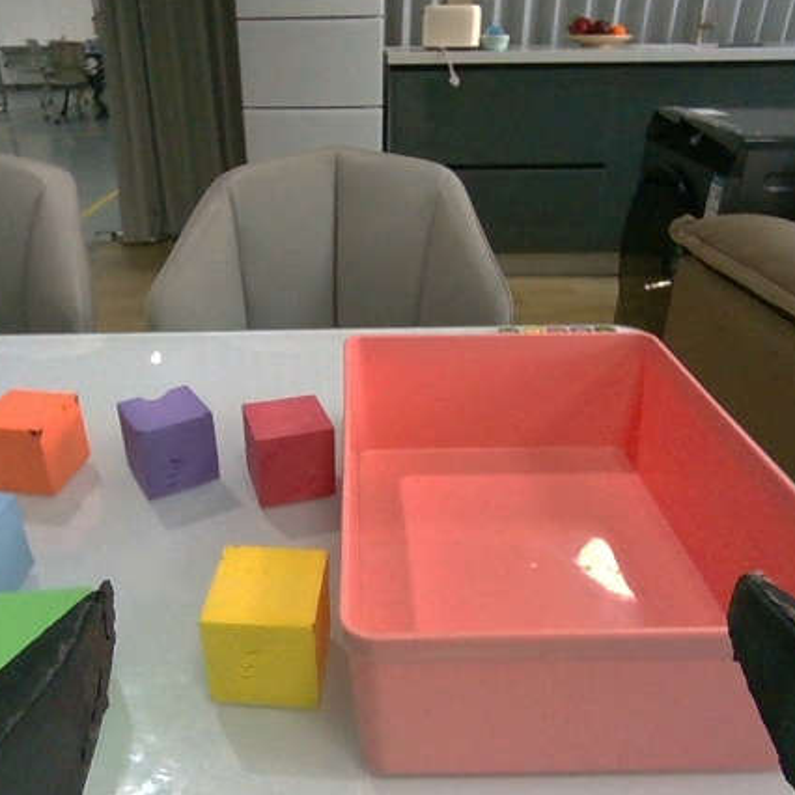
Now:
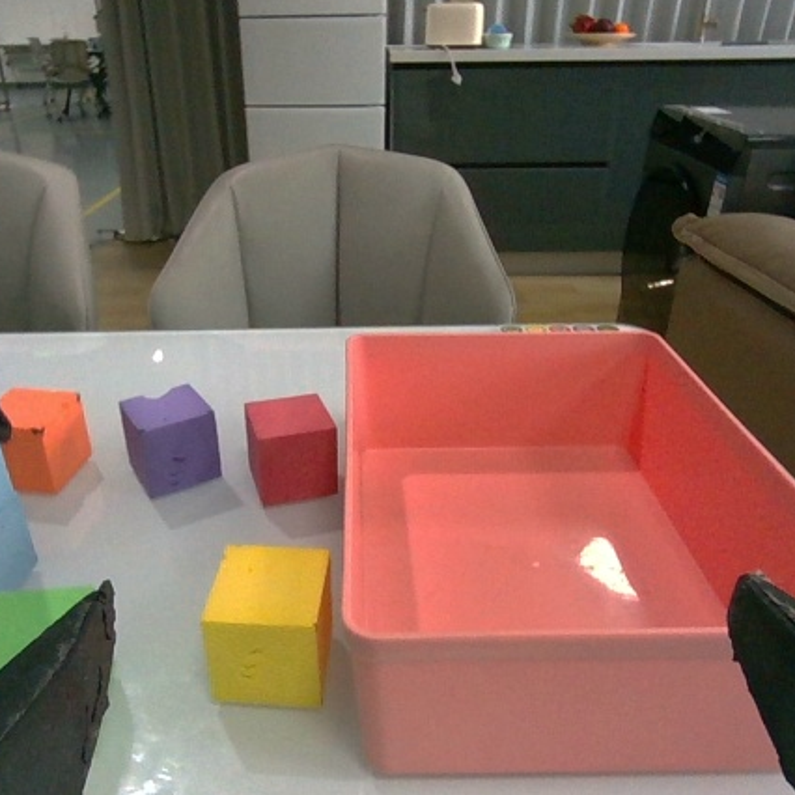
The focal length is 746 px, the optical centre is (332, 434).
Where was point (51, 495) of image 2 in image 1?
[49, 497]
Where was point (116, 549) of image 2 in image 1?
[114, 550]
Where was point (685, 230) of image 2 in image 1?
[682, 231]
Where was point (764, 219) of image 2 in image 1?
[760, 220]
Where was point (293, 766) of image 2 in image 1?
[291, 766]
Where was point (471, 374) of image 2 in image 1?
[468, 375]
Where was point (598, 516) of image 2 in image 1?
[595, 516]
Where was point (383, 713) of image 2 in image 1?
[381, 713]
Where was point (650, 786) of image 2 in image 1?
[647, 786]
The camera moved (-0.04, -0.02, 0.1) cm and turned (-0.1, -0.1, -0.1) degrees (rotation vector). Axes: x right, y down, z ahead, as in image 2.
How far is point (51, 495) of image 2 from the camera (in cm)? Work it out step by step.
Same point in image 1: (49, 497)
Lens distortion: small
With the camera's turn undone = (49, 497) rotated by (0.1, 0.1, 0.1) degrees = (50, 495)
Disparity in x = 50 - 51 = -1 px, too small to triangulate
Estimated depth ≈ 58.8 cm
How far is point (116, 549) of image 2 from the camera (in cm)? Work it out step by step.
Same point in image 1: (114, 550)
Lens distortion: small
With the camera's turn undone = (114, 550) rotated by (0.1, 0.1, 0.1) degrees = (115, 548)
Disparity in x = 115 - 116 = -1 px, too small to triangulate
Estimated depth ≈ 53.1 cm
